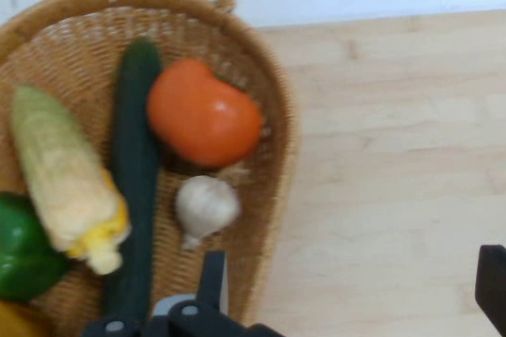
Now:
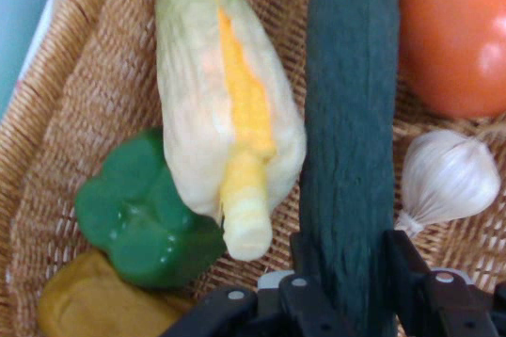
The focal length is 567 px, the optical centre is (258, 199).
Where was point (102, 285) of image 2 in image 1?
out of view
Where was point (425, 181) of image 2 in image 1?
[181, 206]
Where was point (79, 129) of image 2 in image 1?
out of view
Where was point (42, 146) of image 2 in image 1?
out of view
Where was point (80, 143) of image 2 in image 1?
out of view
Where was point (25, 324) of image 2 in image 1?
out of view
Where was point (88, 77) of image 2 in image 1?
out of view
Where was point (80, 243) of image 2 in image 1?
out of view
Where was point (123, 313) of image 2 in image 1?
out of view
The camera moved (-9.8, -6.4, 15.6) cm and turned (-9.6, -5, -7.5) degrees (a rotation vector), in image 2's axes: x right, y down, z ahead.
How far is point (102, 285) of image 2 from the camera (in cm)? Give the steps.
Match in image 1: out of view, so can't triangulate
Estimated depth ≈ 26.5 cm
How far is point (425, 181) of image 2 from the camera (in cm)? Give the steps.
Match in image 1: (181, 206)
Lens distortion: small
With the camera's turn undone = (181, 206) rotated by (9.6, 5, 7.5) degrees = (236, 104)
Disparity in x = 236 − 425 = -189 px
Pixels from centre = 236 − 258 = -22 px
Depth = (focal length × move right − pixels from centre × move ahead) / disparity = (567 × (-9.8) − (-22) × 15.6) / (-189) = (-5556.6 − (-343.2)) / (-189) = -5213.4 / (-189) = 27.6 cm
